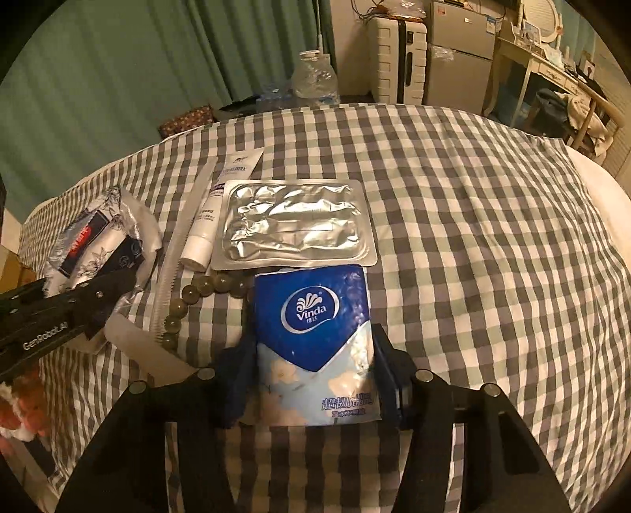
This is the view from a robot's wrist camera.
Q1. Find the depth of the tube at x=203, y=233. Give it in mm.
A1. 139

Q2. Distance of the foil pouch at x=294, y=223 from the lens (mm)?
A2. 137

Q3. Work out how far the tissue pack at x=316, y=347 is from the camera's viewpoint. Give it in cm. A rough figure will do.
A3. 9

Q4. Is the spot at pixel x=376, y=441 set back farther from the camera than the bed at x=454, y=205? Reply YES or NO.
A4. NO

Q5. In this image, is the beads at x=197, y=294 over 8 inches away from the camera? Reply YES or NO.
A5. NO

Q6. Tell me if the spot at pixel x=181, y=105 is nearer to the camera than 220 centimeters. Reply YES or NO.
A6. YES

